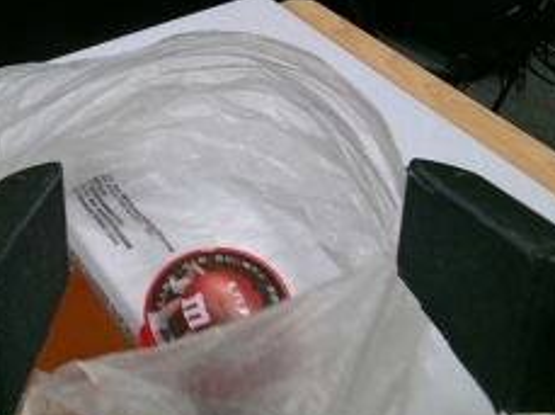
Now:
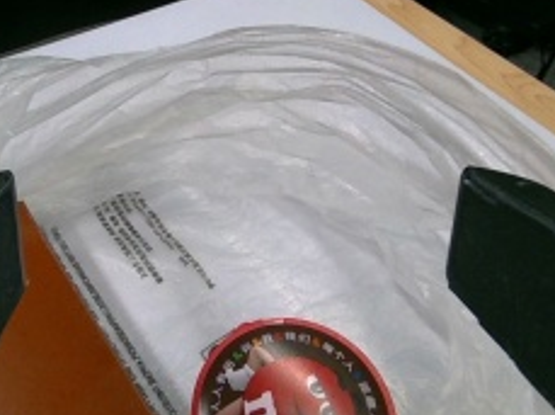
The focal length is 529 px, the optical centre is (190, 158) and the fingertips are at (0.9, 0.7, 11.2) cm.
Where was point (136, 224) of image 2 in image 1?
[111, 204]
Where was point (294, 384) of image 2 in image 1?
[219, 290]
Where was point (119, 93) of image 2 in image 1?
[94, 90]
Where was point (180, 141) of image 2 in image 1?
[144, 131]
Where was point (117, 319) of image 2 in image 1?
[94, 276]
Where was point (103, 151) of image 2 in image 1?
[81, 137]
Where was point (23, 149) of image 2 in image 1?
[18, 136]
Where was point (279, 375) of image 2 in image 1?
[208, 284]
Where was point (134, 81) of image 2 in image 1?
[105, 80]
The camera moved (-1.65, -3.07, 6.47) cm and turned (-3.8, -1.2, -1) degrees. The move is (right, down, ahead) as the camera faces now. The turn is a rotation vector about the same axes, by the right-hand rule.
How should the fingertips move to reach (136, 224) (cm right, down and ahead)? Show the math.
In image 1: (111, 204)
Lens distortion: small
Without the rotation = (111, 204) rotated by (3.8, 1.2, 1) degrees = (122, 167)
Shift in y = 167 - 224 = -57 px
Pixels from centre = 167 - 158 = 9 px
Depth = (focal length * move down - pixels from centre * move ahead) / shift = (529 * (-3.07) - 9 * 6.47) / (-57) = (-1624.03 - 58.23) / (-57) = -1682.26 / (-57) = 29.5 cm
Right of the camera = (x - centre x) * depth / focal length = (136 - 190) * 29.5 / 529 = -3.0 cm
Down from the camera = (y - centre y) * depth / focal length = (224 - 158) * 29.5 / 529 = 3.7 cm
Offset = (right, down, depth) - fingertips = (-3.0, 3.7, 29.5) - (0.9, 0.7, 11.2) = (-3.9, 3.0, 18.3) cm
Is that point where the fingertips would close? no
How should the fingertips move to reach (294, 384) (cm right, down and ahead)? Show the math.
In image 1: (219, 290)
Lens distortion: small
Without the rotation = (219, 290) rotated by (3.8, 1.2, 1) degrees = (228, 254)
Shift in y = 254 - 384 = -130 px
Pixels from centre = 254 - 158 = 96 px
Depth = (focal length * move down - pixels from centre * move ahead) / shift = (529 * (-3.07) - 96 * 6.47) / (-130) = (-1624.03 - 621.12) / (-130) = -2245.15 / (-130) = 17.3 cm
Right of the camera = (x - centre x) * depth / focal length = (294 - 190) * 17.3 / 529 = 3.4 cm
Down from the camera = (y - centre y) * depth / focal length = (384 - 158) * 17.3 / 529 = 7.4 cm
Offset = (right, down, depth) - fingertips = (3.4, 7.4, 17.3) - (0.9, 0.7, 11.2) = (2.5, 6.7, 6.1) cm
Is that point where the fingertips would close? no
